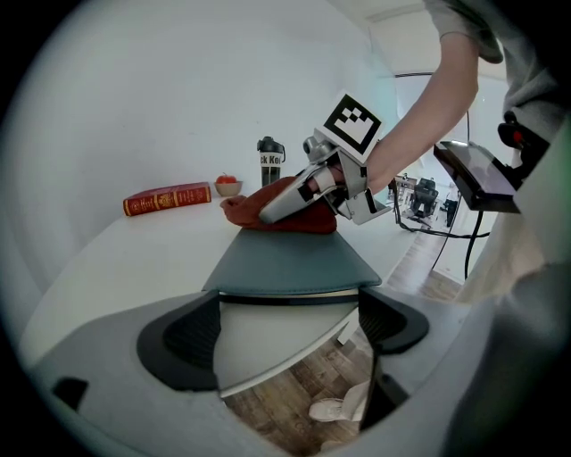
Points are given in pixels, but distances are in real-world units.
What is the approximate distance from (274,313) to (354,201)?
0.16 meters

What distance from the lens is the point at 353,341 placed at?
595 millimetres

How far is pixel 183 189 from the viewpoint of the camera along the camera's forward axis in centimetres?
34.6

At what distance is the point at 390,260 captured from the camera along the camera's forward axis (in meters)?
0.16

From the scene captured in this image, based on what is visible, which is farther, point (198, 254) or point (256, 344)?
point (198, 254)

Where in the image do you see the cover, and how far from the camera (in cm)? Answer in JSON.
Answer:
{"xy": [289, 263], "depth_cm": 12.5}

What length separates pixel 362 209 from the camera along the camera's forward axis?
169 millimetres

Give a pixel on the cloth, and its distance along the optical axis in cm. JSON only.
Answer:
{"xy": [299, 221], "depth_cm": 18.8}

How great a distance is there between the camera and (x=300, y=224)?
0.617 ft

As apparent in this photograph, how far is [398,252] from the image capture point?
183 millimetres

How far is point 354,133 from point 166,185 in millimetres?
631

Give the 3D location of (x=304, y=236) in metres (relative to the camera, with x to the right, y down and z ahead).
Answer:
(0.025, 0.013, 0.185)

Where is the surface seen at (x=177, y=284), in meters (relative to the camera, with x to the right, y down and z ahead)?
(-0.111, 0.058, 0.108)

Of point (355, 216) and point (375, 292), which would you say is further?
point (355, 216)

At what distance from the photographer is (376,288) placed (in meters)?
0.09

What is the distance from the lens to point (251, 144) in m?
0.54

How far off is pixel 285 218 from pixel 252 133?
0.56 metres

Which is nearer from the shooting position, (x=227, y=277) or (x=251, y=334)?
(x=251, y=334)

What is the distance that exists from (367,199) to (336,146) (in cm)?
8.4
